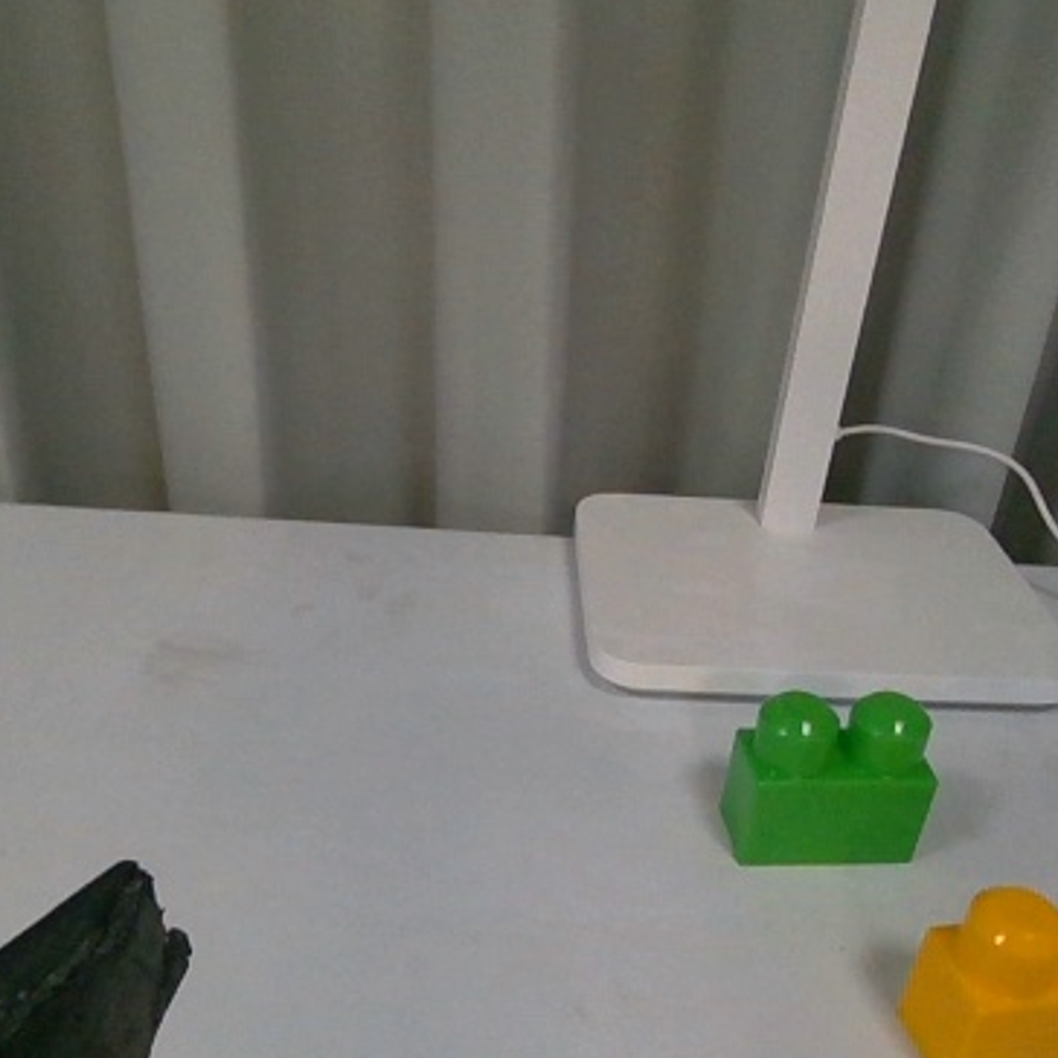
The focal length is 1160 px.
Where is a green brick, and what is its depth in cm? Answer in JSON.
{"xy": [835, 789], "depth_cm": 38.8}
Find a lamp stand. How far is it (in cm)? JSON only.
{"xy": [829, 594], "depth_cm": 54.0}
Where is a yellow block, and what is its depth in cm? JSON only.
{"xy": [1018, 995], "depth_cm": 31.1}
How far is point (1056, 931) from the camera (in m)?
0.31
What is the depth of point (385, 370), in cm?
65.0
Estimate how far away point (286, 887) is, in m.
0.39
